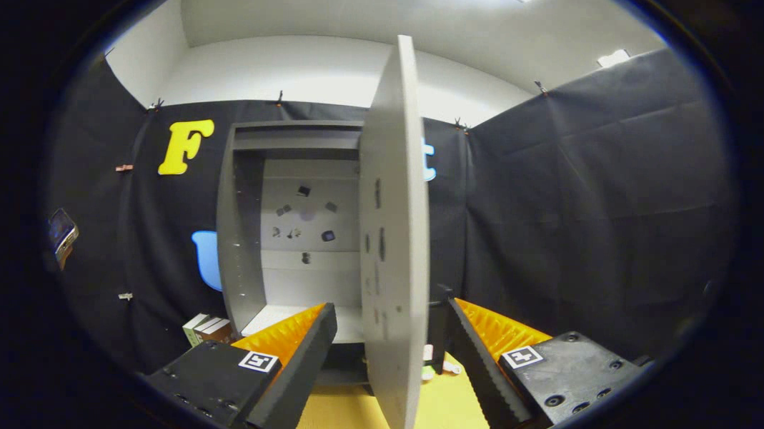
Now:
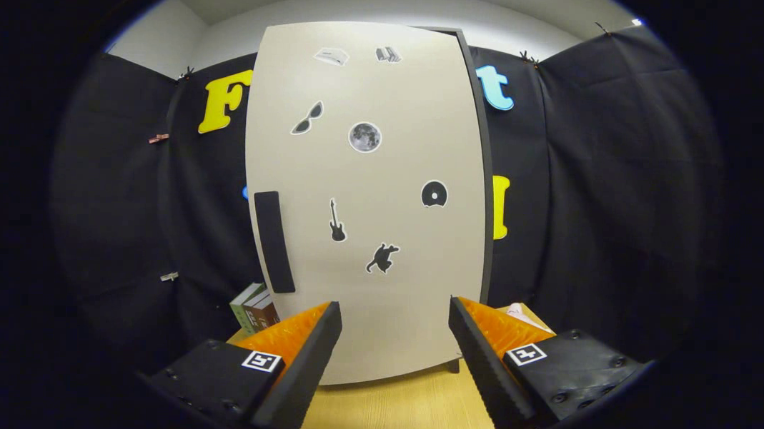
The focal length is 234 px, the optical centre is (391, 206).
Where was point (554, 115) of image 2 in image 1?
[475, 181]
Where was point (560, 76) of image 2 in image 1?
[486, 144]
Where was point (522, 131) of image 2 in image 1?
[443, 198]
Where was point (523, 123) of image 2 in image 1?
[444, 190]
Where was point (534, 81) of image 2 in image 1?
[462, 149]
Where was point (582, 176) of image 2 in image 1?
[493, 238]
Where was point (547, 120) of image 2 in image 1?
[468, 187]
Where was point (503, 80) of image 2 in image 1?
[430, 150]
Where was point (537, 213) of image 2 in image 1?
[451, 270]
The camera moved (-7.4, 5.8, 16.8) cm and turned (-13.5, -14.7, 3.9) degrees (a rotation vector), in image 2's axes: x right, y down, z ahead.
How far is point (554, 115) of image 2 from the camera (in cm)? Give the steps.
Match in image 1: (475, 181)
Lens distortion: too large to triangulate
Estimated depth ~ 100.0 cm
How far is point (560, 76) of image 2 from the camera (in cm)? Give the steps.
Match in image 1: (486, 144)
Lens distortion: too large to triangulate
Estimated depth ~ 86.7 cm
